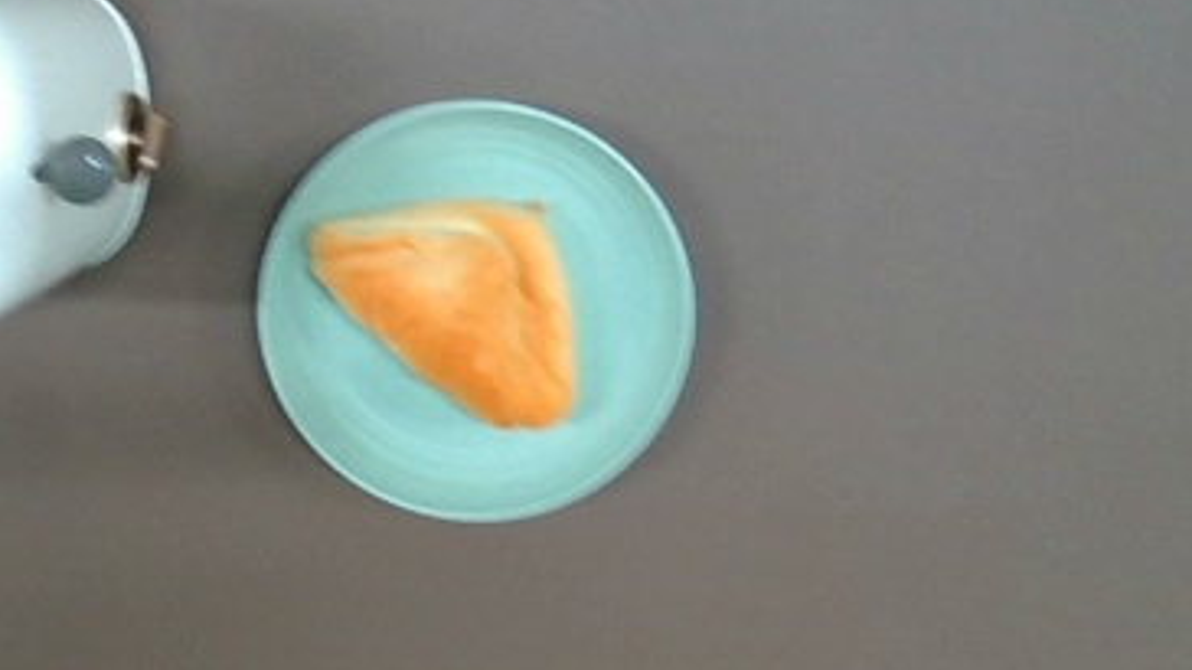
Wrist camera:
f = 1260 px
Prompt: Is the left half of the image free of the part of the green plate located at (367, 429)?
Response: no

Prompt: Suppose the picture is rotated 270 degrees clockwise. Is the green plate located at (367, 429) then in the bottom or top half?
Response: bottom

